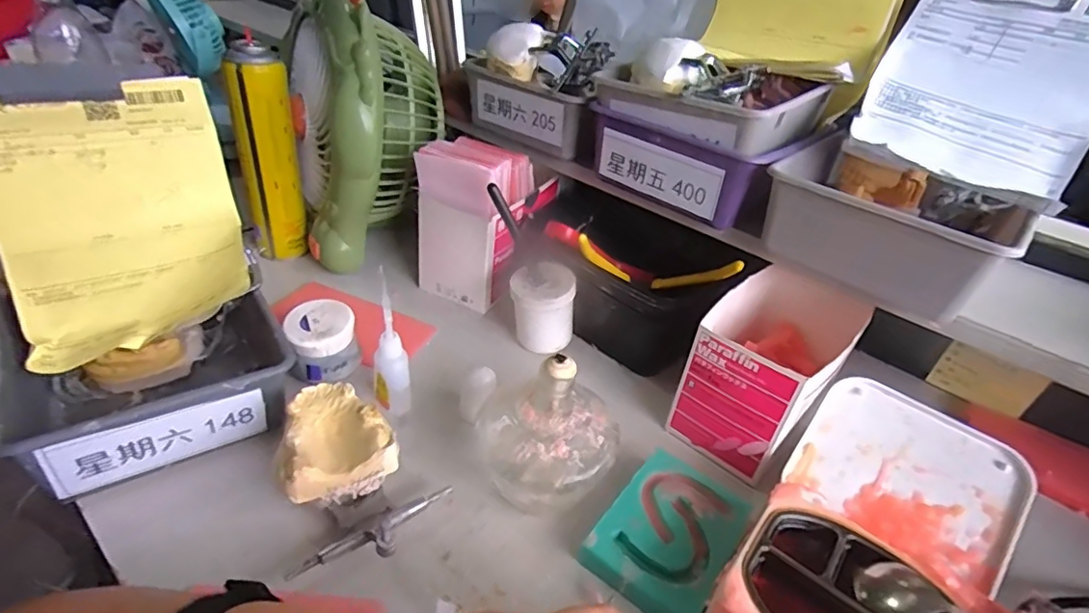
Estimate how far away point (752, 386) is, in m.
0.402
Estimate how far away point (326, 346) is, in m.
0.404
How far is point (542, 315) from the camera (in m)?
0.453
